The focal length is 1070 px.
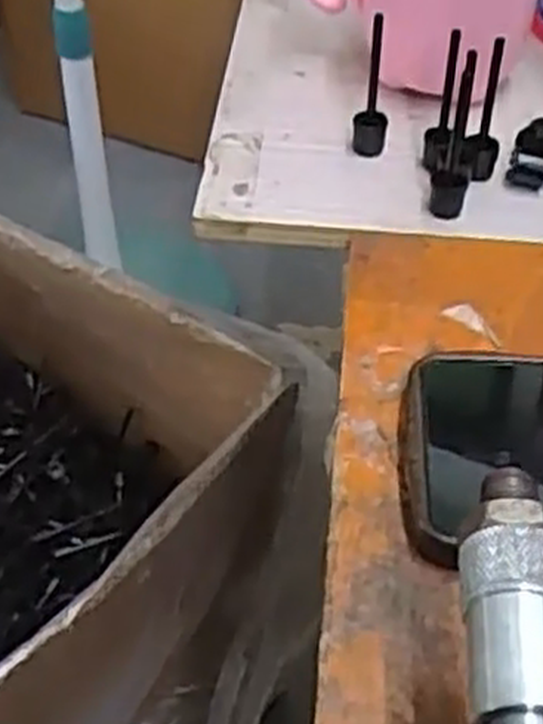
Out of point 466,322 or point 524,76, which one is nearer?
point 466,322

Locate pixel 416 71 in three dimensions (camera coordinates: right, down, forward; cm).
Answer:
(6.4, -12.9, 46.7)

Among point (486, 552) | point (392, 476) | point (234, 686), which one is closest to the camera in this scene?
point (486, 552)

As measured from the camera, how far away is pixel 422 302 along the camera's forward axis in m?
0.388

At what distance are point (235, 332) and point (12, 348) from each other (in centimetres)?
32.3

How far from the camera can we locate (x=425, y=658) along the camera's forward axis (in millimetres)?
291

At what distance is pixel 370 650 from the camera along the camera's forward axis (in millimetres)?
293

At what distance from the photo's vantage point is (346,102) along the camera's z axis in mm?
485

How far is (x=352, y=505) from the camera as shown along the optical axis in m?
0.328

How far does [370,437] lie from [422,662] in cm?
8.1

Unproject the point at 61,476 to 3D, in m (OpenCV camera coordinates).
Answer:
(-0.178, 0.096, 0.934)

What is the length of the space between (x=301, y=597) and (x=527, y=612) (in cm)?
50.9

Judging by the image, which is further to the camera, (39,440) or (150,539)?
(39,440)

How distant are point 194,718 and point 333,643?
0.508 meters

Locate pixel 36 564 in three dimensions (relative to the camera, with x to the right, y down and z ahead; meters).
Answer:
(-0.194, 0.167, 0.913)

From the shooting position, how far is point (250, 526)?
746 millimetres

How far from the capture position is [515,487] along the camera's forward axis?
0.243 meters

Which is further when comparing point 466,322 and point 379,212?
point 379,212

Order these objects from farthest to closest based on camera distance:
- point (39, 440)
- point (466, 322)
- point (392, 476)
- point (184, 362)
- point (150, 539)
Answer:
point (39, 440) → point (184, 362) → point (150, 539) → point (466, 322) → point (392, 476)

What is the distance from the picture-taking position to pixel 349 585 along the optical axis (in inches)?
12.14

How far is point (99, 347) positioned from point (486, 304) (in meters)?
0.557

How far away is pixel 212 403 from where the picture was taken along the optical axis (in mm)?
847

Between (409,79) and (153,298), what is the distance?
34.7 centimetres
